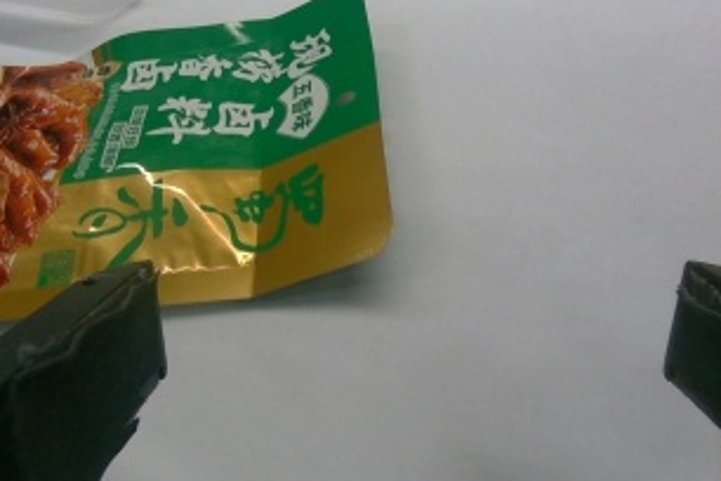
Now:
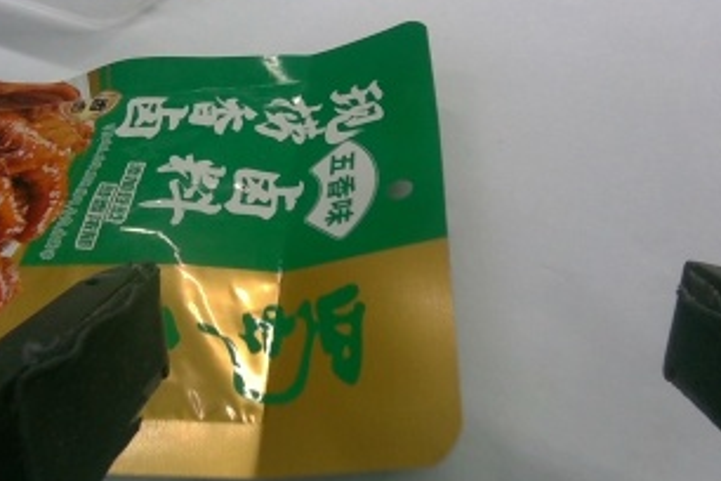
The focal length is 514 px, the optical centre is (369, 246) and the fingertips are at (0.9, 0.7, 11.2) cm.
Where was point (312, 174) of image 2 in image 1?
[280, 100]
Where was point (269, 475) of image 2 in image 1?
[263, 291]
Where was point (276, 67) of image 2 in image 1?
[244, 31]
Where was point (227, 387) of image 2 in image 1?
[225, 244]
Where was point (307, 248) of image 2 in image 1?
[279, 149]
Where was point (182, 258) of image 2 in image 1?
[184, 166]
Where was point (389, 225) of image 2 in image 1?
[339, 121]
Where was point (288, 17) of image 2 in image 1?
out of view
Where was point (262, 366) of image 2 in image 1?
[252, 230]
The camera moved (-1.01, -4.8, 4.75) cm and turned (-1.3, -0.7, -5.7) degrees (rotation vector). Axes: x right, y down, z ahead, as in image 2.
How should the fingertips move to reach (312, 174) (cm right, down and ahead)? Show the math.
Same point in image 1: (280, 100)
Lens distortion: small
Without the rotation = (280, 100) rotated by (1.3, 0.7, 5.7) degrees = (301, 80)
Disparity in y = 80 - 174 = -94 px
Pixels from centre = 80 - 246 = -166 px
Depth = (focal length * move down - pixels from centre * move ahead) / disparity = (514 * (-4.8) - (-166) * 4.75) / (-94) = (-2467.2 - (-788.5)) / (-94) = -1678.7 / (-94) = 17.9 cm
Right of the camera = (x - centre x) * depth / focal length = (312 - 369) * 17.9 / 514 = -2.0 cm
Down from the camera = (y - centre y) * depth / focal length = (174 - 246) * 17.9 / 514 = -2.5 cm
Offset = (right, down, depth) - fingertips = (-2.0, -2.5, 17.9) - (0.9, 0.7, 11.2) = (-2.9, -3.2, 6.7) cm
Between the fingers? no
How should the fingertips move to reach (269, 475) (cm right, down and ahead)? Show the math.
Same point in image 1: (263, 291)
Lens distortion: small
Without the rotation = (263, 291) rotated by (1.3, 0.7, 5.7) degrees = (266, 269)
Disparity in y = 269 - 475 = -206 px
Pixels from centre = 269 - 246 = 23 px
Depth = (focal length * move down - pixels from centre * move ahead) / disparity = (514 * (-4.8) - 23 * 4.75) / (-206) = (-2467.2 - 109.25) / (-206) = -2576.45 / (-206) = 12.5 cm
Right of the camera = (x - centre x) * depth / focal length = (269 - 369) * 12.5 / 514 = -2.4 cm
Down from the camera = (y - centre y) * depth / focal length = (475 - 246) * 12.5 / 514 = 5.6 cm
Offset = (right, down, depth) - fingertips = (-2.4, 5.6, 12.5) - (0.9, 0.7, 11.2) = (-3.3, 4.9, 1.3) cm
Between the fingers? no
